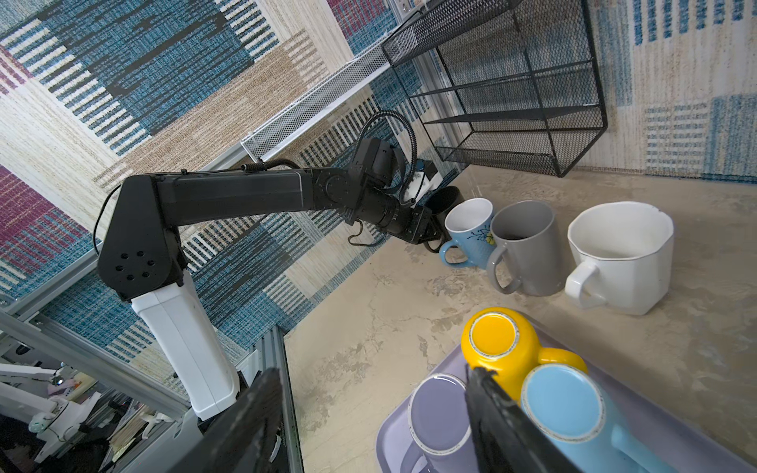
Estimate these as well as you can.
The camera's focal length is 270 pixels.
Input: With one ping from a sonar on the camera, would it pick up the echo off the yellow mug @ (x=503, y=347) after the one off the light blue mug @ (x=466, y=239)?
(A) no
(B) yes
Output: (A) no
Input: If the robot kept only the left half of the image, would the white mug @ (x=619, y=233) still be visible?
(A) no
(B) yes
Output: (A) no
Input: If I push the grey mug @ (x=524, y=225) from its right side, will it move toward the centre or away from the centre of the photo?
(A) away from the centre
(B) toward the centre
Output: (B) toward the centre
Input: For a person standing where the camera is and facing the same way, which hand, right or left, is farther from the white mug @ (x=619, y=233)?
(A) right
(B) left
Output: (B) left
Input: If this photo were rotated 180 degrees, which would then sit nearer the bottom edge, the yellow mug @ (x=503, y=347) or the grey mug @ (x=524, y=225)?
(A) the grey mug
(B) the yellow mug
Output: (A) the grey mug
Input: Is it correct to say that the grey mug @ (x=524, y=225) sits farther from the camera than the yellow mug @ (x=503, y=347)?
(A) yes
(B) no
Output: (A) yes
